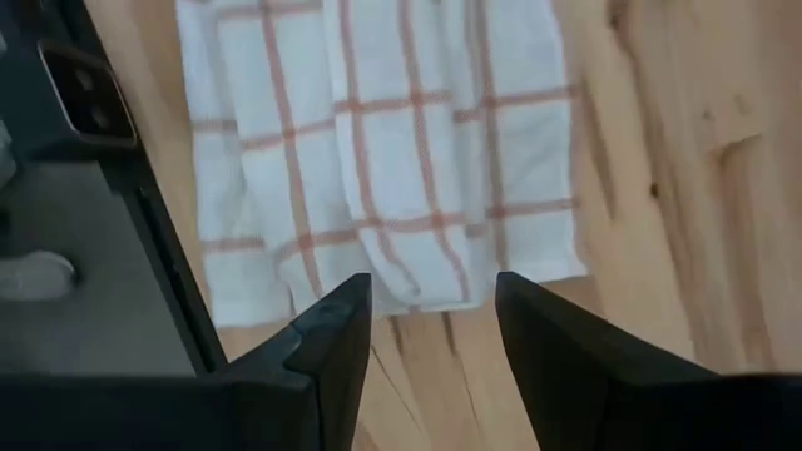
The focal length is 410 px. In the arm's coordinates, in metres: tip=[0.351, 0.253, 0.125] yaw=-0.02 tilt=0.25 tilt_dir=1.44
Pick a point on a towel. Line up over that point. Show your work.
Towel: pixel (380, 108)
Spot straight below the gripper: (413, 240)
Gap right in the picture: about -0.016 m
Gap up in the picture: about 0.067 m
Picture right, in the arm's axes = (cos(yaw), sin(yaw)) = (cos(-0.02), sin(-0.02)) = (1.000, -0.020)
Picture up, in the arm's axes = (-sin(yaw), cos(yaw)) = (0.020, 1.000)
Move = gap right * picture right + gap up * picture up = -0.016 * (1.000, -0.020) + 0.067 * (0.020, 1.000) = (-0.015, 0.067) m
Goal = tip + move = (0.351, 0.253) + (-0.015, 0.067) = (0.336, 0.320) m
Length of the move = sqrt((-0.015)^2 + 0.067^2) = 0.069 m
Lined up already (within 0.02 m)? 0.069 >= 0.02, so no
